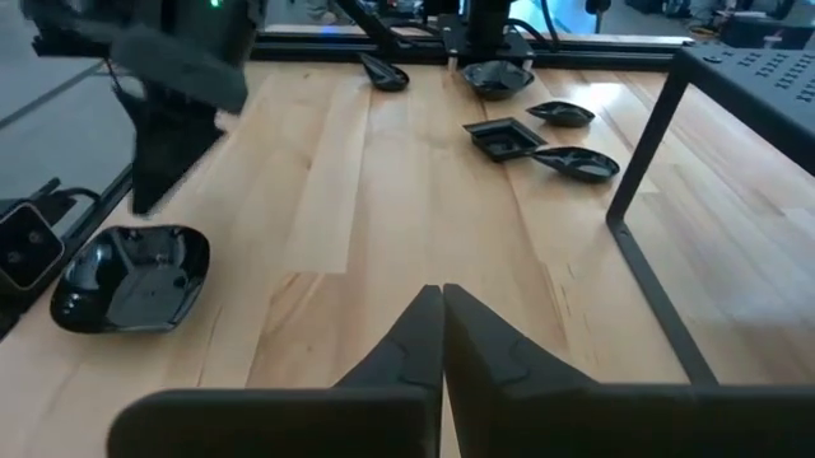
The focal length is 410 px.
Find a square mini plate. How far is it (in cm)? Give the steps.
Location: (504, 139)
Edges: (476, 145), (536, 133)
Apparent span = √((536 − 476)² + (145 − 133)²) = 61 px
Actual span ≈ 6.3 cm
Depth = focal length × actual span / apparent span = 410 × 6.3 / 61 = 42.3 cm
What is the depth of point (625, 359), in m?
0.243
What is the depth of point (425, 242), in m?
0.313
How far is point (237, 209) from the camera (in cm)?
33.6
